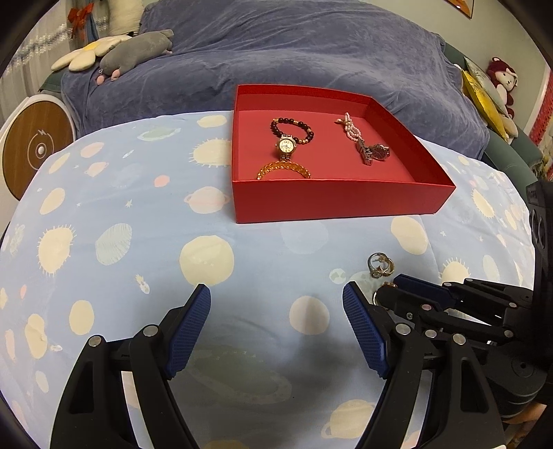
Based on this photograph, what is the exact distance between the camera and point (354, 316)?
9.9 centimetres

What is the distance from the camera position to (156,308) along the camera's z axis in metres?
0.136

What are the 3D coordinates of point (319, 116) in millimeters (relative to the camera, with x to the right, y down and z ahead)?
(72, -197, 323)

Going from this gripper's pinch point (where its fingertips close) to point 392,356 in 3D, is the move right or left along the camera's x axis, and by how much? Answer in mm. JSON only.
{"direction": "right", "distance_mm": 43}

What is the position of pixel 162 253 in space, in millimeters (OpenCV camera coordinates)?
(-97, 18, 162)

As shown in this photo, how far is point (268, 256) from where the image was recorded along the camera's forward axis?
16.9 cm

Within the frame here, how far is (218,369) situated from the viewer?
11.7 centimetres

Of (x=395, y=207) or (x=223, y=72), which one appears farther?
(x=223, y=72)

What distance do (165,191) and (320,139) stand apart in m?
0.215

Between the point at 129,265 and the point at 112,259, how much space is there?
2.4 cm

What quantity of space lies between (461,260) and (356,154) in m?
0.196

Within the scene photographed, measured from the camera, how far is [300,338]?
0.135 m

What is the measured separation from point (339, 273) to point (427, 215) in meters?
0.152

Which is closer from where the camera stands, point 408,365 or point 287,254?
point 408,365

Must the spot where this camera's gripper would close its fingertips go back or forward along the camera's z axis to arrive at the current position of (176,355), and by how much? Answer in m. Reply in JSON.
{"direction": "back", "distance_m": 0.066}

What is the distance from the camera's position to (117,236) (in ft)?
0.545

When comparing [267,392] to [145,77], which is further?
[145,77]

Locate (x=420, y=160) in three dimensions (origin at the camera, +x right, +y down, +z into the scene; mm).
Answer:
(192, -97, 229)

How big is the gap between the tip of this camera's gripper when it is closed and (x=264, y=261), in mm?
39

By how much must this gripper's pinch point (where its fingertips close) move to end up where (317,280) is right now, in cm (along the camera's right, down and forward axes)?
(3.1, 0.3, 3.1)

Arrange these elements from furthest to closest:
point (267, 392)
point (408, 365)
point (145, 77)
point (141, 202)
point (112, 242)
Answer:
point (145, 77) → point (141, 202) → point (112, 242) → point (267, 392) → point (408, 365)

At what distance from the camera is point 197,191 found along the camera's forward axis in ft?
0.665

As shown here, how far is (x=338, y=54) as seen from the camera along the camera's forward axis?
29.61 inches

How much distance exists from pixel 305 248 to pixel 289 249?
0.013 m

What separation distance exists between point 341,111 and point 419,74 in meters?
1.035

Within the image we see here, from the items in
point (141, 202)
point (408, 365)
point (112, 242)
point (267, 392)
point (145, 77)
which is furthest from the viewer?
point (145, 77)

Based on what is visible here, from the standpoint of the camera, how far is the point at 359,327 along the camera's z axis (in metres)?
0.091
